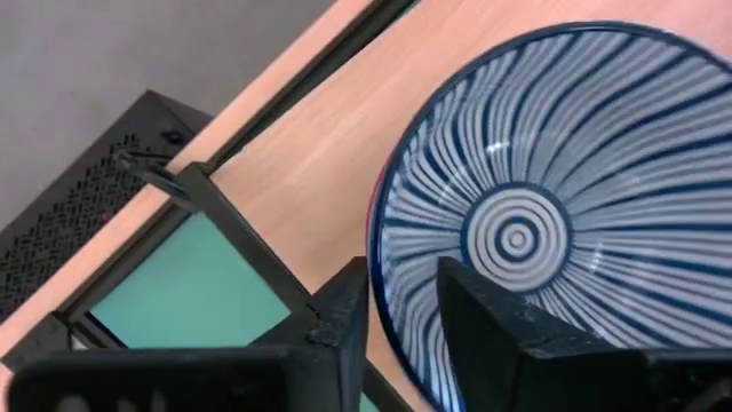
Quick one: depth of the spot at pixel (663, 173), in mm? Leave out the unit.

142

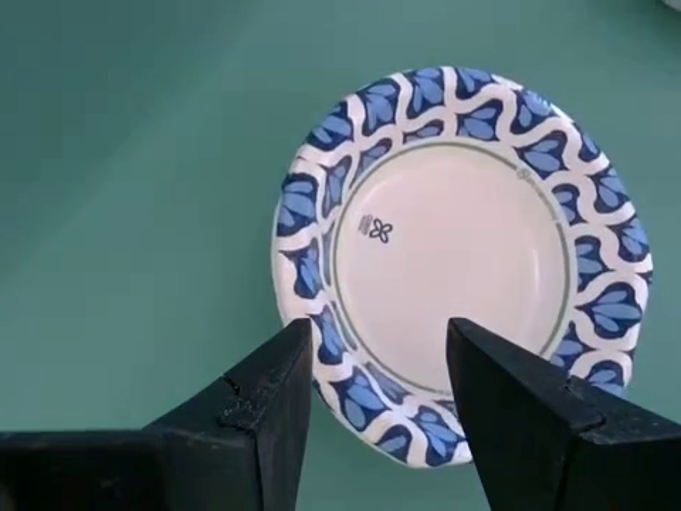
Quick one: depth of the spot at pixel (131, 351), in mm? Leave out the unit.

215

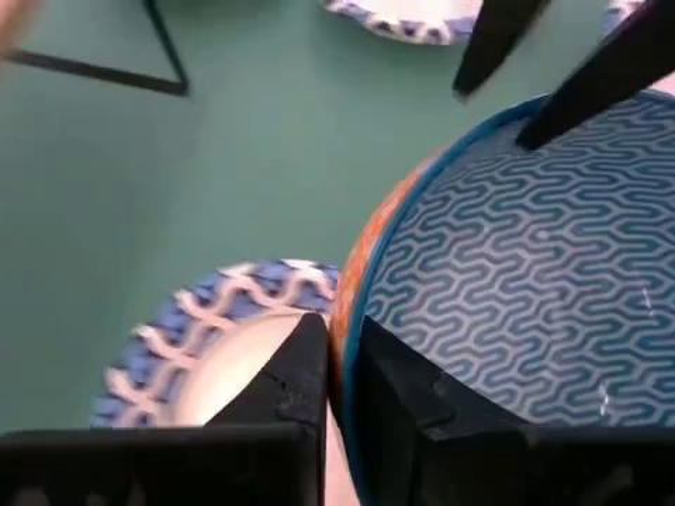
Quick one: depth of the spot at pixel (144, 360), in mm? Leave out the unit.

242

